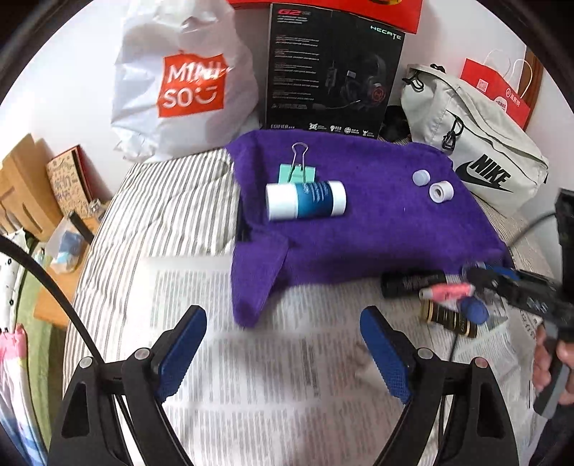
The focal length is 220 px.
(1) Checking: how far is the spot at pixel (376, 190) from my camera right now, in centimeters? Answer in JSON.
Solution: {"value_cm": 26.1}
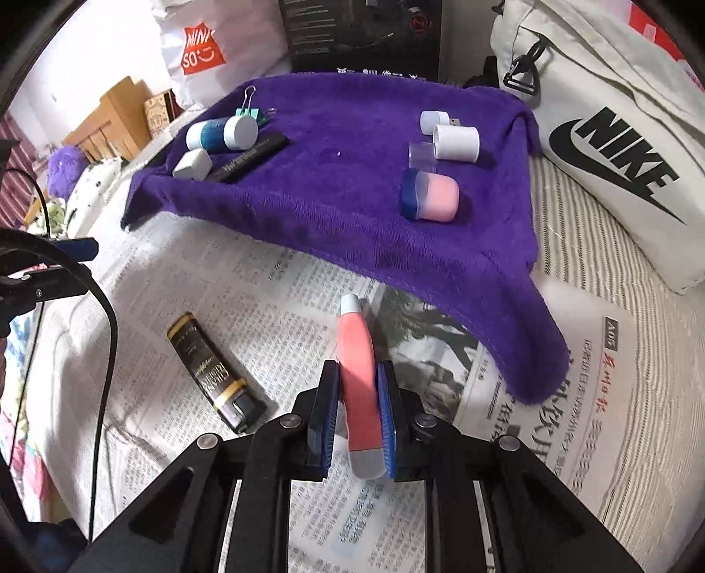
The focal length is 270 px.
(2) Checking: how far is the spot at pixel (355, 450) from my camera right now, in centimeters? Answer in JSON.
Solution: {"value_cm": 10.0}
